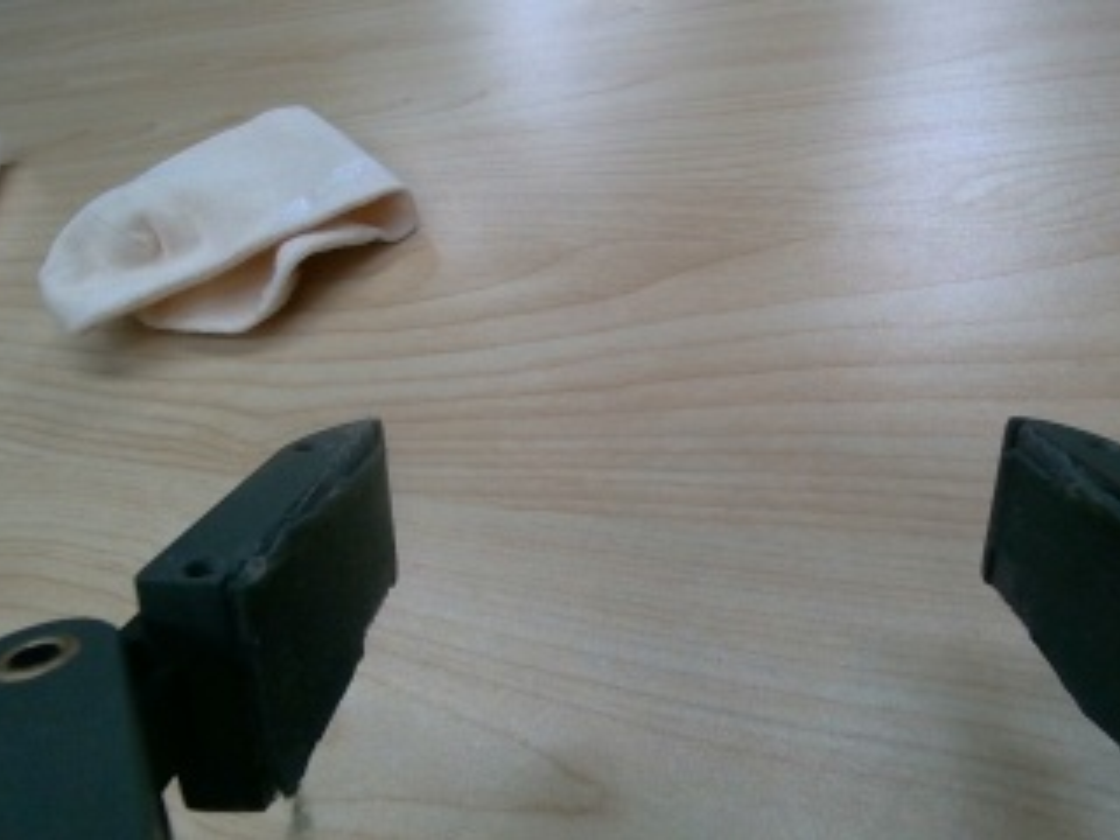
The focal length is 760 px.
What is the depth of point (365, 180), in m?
0.223
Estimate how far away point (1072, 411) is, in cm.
14.0
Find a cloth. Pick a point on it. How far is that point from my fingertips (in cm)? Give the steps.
Where the fingertips would meet: pixel (688, 463), depth ≈ 11.2 cm
Cloth: pixel (180, 253), depth ≈ 22.2 cm
Forward = object depth − fingertip depth = 22.2 − 11.2 = 11.0 cm
Right of the fingertips ≈ -14.0 cm
Down from the fingertips ≈ -5.5 cm
Straight-line distance = √(forward² + right² + down²) = √(11.0² + (-14.0)² + (-5.5)²) = 18.6 cm
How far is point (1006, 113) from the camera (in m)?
0.209
